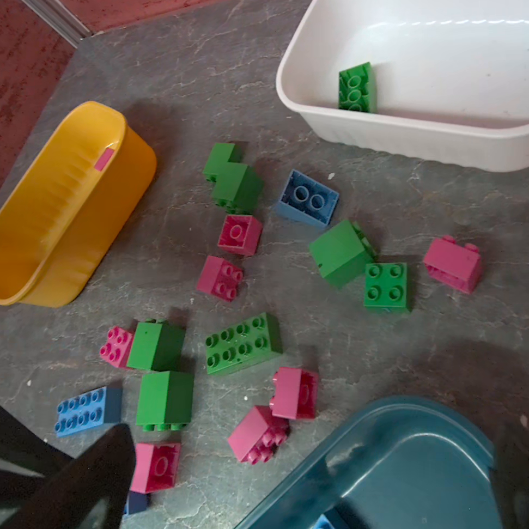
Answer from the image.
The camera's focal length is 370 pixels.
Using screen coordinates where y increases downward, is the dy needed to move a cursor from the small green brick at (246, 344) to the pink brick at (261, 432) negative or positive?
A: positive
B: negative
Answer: A
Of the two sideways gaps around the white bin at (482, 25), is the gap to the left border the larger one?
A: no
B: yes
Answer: B
